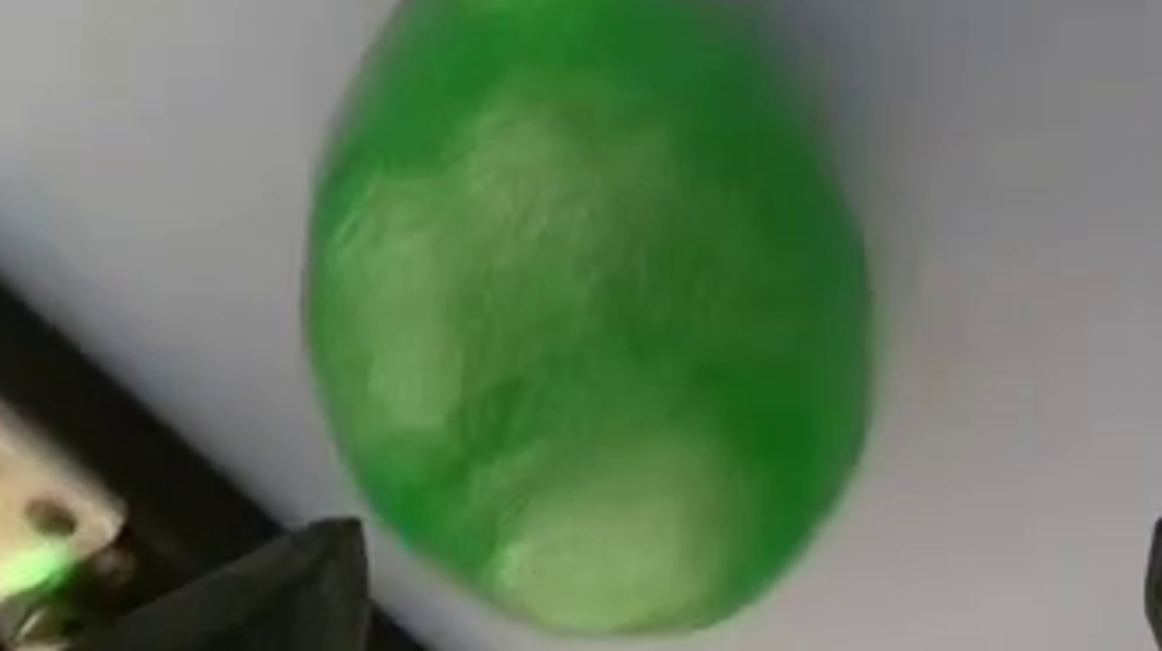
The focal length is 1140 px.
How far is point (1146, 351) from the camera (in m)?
0.16
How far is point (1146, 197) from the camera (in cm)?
14.7
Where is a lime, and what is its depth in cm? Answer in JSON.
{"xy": [586, 281], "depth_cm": 11.1}
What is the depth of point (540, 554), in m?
0.13
